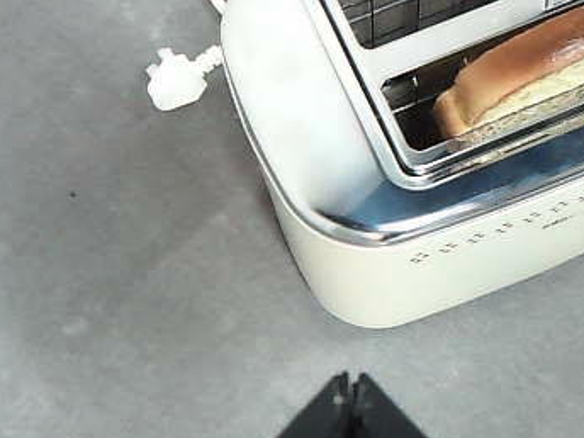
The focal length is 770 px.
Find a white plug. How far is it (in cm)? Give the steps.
Location: (177, 77)
Edge pixels: (183, 54), (185, 103)
Size in the image = √((185 − 183)² + (103 − 54)²) = 49 px
True size ≈ 3.3 cm
Distance from the camera = focal length × true size ÷ size in the image = 770 × 3.3 ÷ 49 = 51.9 cm
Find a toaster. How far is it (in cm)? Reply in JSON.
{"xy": [408, 221], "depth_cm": 30.5}
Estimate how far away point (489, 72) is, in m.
0.288
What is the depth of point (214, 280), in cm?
49.4
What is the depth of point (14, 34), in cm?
56.2
